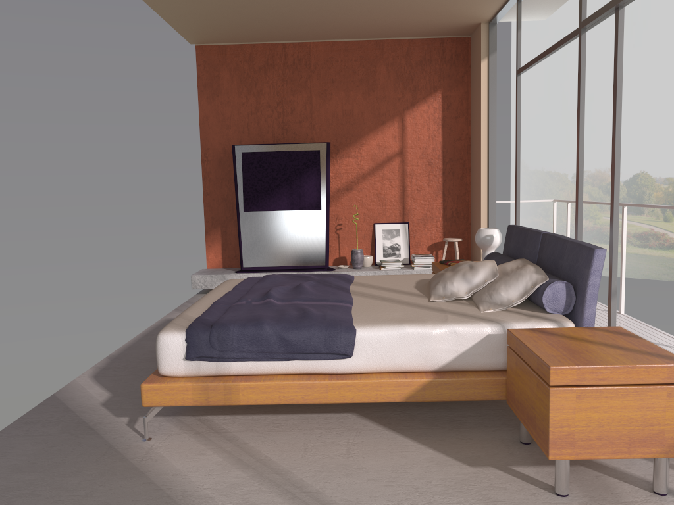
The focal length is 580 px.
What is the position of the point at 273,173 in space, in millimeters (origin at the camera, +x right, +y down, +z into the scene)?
(-781, -976, 7181)

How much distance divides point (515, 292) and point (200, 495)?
200 centimetres

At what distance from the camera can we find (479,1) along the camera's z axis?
19.7 ft

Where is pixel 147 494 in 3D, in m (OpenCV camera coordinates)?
(-0.81, 1.04, 2.50)

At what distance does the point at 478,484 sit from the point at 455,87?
19.3ft

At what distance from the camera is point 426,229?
25.0 ft

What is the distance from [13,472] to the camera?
8.99ft

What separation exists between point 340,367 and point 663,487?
152cm

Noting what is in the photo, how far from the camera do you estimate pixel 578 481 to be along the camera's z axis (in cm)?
252

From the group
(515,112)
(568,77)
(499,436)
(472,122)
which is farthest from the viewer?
(515,112)

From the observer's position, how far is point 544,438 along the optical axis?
7.85 ft

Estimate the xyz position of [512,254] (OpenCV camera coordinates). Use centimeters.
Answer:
(134, 1, 446)

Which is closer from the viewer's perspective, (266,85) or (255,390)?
(255,390)

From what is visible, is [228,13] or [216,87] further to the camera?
[216,87]

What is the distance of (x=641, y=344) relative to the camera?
8.47ft

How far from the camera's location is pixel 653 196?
20975mm

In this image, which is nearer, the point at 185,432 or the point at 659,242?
the point at 185,432

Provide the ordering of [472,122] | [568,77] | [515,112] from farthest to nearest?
[515,112] → [568,77] → [472,122]

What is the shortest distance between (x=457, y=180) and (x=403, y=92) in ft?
4.35

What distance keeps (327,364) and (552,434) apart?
1170 millimetres

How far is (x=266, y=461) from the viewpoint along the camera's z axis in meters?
2.78

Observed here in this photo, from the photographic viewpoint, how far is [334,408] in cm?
344

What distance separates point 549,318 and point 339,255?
4.73 metres
